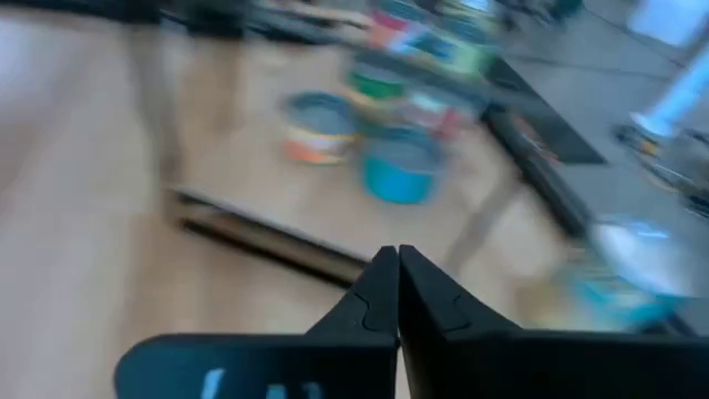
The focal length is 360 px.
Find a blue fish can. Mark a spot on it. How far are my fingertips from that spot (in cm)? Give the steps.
Where the fingertips would meet: at (394, 262), depth: about 10.9 cm
Blue fish can: at (402, 156), depth: about 28.7 cm
Forward = object depth - fingertip depth = 28.7 - 10.9 = 17.8 cm
Right of the fingertips: about 2.4 cm
Down from the fingertips: about -5.4 cm
Straight-line distance = sqrt(forward^2 + right^2 + down^2) = sqrt(17.8^2 + 2.4^2 + (-5.4)^2) = 18.8 cm
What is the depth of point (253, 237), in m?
0.29
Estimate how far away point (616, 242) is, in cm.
23.0
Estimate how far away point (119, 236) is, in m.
0.27
